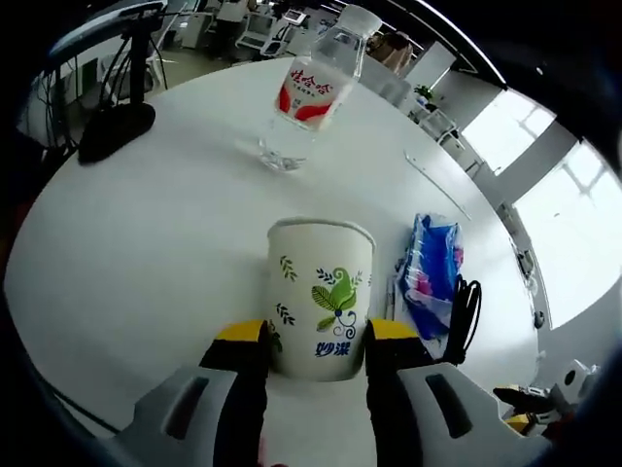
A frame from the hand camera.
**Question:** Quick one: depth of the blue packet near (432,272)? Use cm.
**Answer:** 20 cm

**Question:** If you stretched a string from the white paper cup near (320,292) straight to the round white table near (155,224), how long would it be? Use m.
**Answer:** 0.13 m

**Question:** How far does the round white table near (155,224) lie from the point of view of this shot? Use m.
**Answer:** 0.12 m

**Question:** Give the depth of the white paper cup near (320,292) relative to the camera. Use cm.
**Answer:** 9 cm

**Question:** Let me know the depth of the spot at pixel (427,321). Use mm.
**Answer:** 176 mm

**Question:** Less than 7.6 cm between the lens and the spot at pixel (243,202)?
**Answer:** no

